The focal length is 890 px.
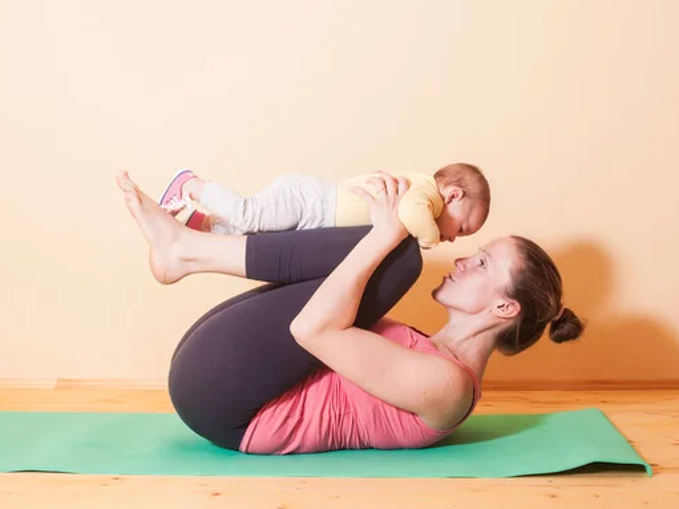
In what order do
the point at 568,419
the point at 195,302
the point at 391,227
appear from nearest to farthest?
the point at 391,227 < the point at 568,419 < the point at 195,302

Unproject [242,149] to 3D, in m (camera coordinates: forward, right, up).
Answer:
(3.55, -0.38, 0.42)

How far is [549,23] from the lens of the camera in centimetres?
354

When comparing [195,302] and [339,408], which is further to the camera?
[195,302]

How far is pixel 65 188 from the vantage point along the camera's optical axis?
358 cm

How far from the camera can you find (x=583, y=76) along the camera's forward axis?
3563 mm

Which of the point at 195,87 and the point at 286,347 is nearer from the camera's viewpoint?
the point at 286,347

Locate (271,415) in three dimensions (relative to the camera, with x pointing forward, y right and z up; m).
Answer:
(2.55, -0.19, -0.46)

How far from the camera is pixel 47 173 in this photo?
3579 mm

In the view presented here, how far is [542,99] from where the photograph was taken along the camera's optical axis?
3563 mm

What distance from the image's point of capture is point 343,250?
8.06 feet

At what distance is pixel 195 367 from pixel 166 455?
1.08ft

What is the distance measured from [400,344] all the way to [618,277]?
1.52 metres

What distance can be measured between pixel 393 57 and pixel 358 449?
1.61 meters

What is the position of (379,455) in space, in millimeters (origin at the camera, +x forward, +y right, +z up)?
(2624, 117, -589)

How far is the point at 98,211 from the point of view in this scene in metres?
3.58

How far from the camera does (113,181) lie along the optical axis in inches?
140

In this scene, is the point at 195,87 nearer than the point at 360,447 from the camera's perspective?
No

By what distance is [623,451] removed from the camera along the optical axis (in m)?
2.61

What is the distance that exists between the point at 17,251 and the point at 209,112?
953 millimetres

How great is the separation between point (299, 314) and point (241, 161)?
4.22ft

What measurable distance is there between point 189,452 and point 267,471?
12.6 inches

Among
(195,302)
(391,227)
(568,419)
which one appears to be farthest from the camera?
(195,302)
